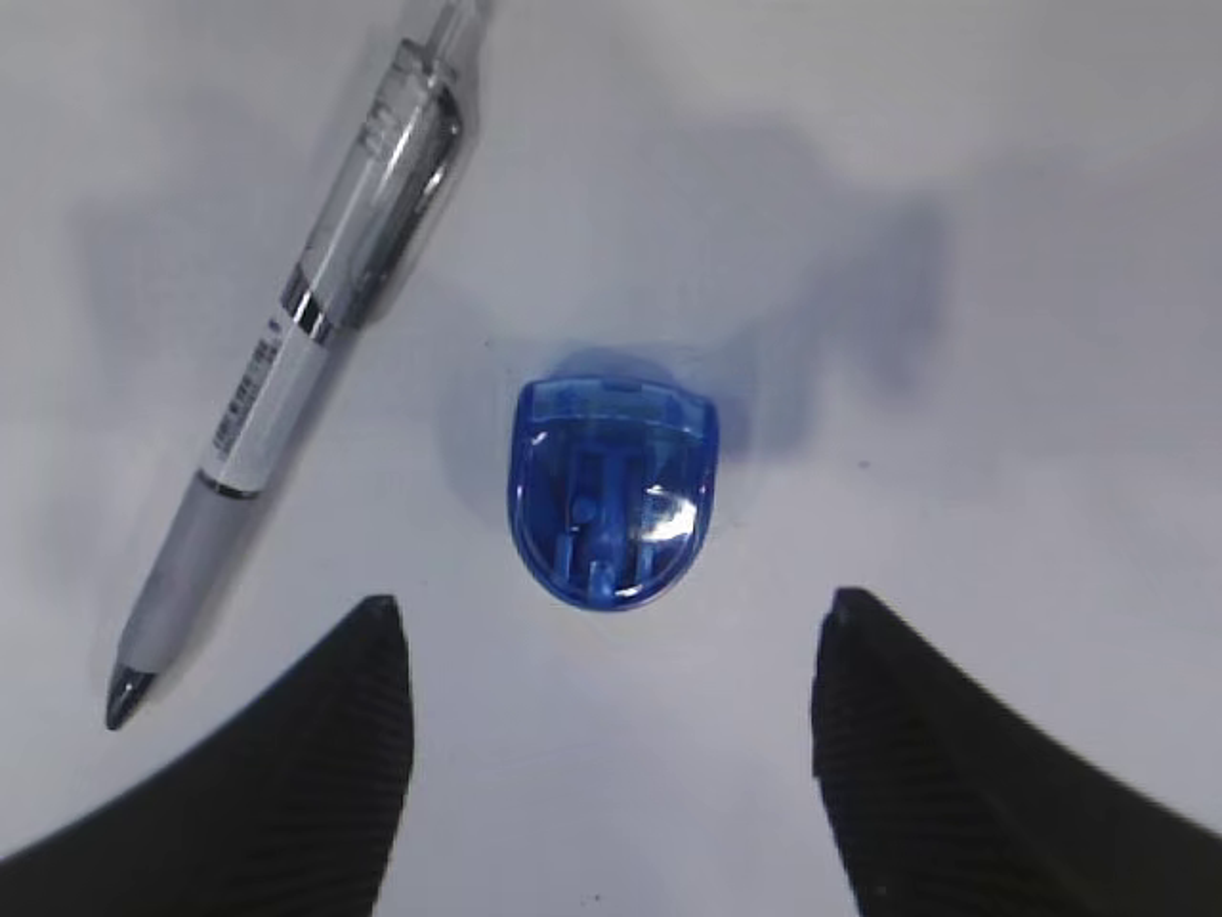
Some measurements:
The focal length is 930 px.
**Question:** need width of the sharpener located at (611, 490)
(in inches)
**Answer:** About 1.4 in.

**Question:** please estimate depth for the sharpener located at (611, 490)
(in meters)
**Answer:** About 0.164 m.

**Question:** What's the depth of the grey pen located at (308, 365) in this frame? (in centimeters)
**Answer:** About 16.7 cm.

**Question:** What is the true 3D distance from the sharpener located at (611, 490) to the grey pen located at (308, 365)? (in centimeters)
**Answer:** About 5.8 cm.

